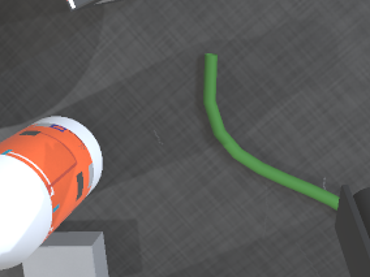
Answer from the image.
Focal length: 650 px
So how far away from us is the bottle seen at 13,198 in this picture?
261 mm.

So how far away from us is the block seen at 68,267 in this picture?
345 mm.

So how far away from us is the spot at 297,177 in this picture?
330 mm.

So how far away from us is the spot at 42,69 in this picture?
340 mm.

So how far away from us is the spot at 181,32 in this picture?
321 mm.

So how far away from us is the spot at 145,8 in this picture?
322 mm.

